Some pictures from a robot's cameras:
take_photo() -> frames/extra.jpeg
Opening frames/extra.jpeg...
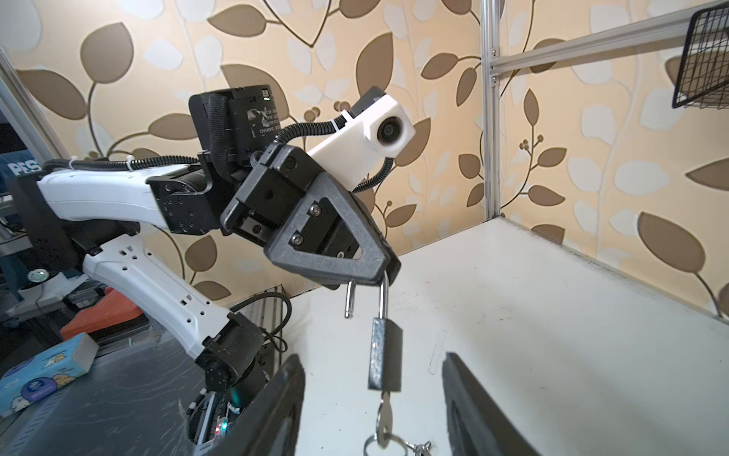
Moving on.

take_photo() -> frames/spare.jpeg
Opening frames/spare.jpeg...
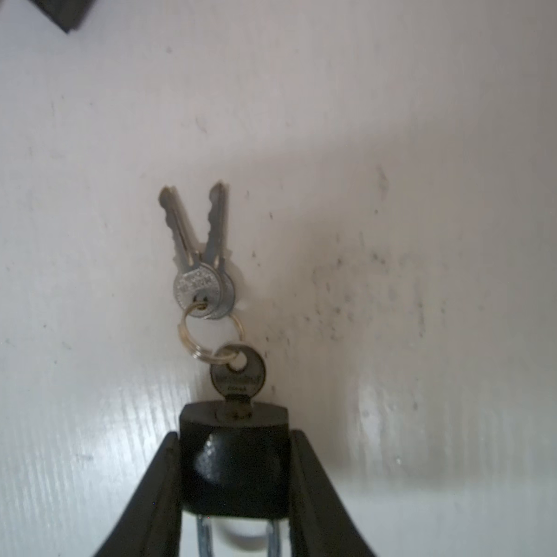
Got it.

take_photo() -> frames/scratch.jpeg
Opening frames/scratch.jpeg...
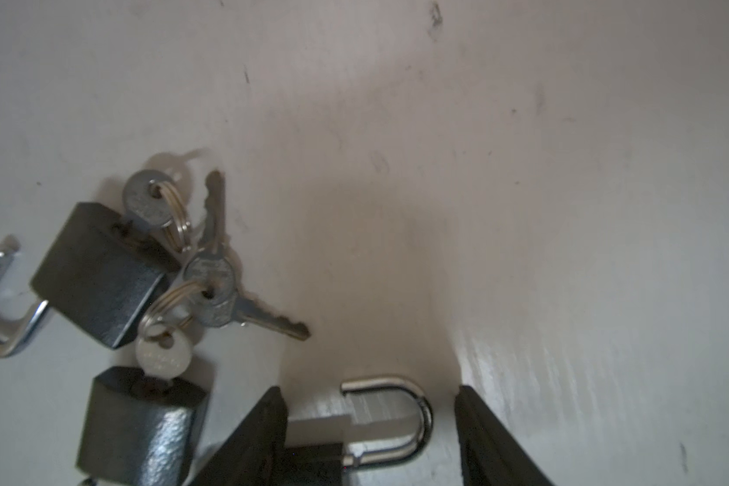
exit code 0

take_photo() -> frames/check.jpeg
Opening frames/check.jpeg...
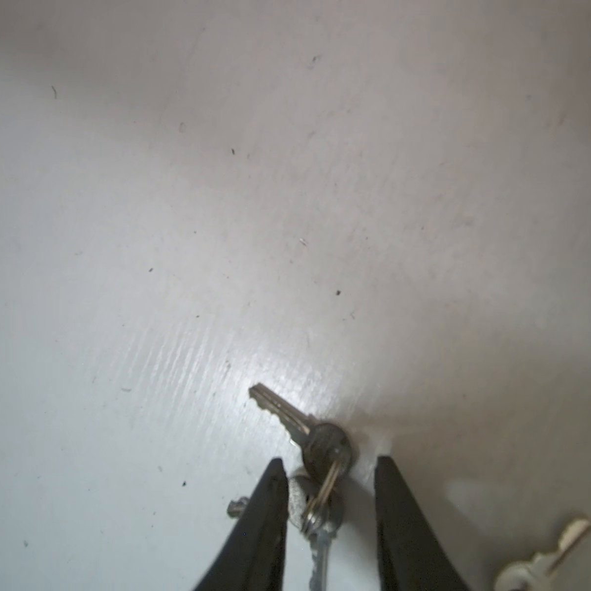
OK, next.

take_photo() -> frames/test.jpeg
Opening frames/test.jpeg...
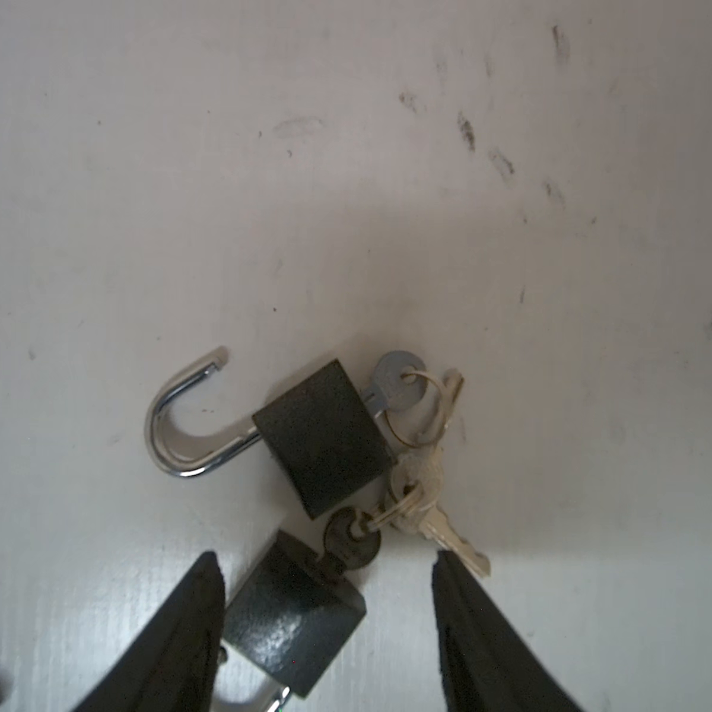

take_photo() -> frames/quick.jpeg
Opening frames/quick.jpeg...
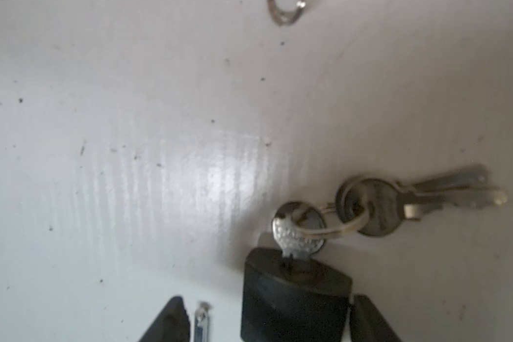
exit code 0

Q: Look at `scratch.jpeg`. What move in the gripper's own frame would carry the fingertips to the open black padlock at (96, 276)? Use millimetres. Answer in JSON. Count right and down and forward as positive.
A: {"right_mm": -76, "down_mm": -41, "forward_mm": 8}
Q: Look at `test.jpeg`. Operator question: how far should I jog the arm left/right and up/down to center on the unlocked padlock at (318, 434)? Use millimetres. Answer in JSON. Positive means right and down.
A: {"right_mm": -1, "down_mm": -20}
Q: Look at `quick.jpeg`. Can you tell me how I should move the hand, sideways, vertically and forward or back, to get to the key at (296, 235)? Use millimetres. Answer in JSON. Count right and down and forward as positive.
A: {"right_mm": 9, "down_mm": -17, "forward_mm": 12}
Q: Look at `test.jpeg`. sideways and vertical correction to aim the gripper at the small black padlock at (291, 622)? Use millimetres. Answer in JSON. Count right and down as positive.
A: {"right_mm": -9, "down_mm": 24}
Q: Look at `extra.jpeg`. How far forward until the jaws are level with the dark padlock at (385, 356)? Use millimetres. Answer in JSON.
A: {"estimate_mm": 15}
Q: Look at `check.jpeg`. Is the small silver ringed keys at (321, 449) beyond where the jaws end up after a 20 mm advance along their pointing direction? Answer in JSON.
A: {"estimate": false}
